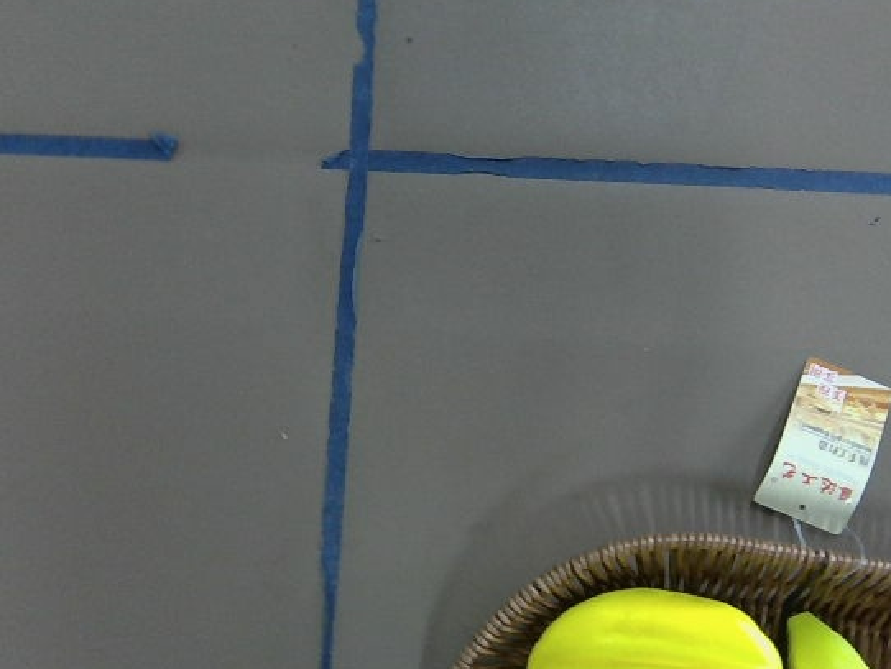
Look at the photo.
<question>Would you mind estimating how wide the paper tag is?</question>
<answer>42 mm</answer>
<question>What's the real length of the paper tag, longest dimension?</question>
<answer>71 mm</answer>
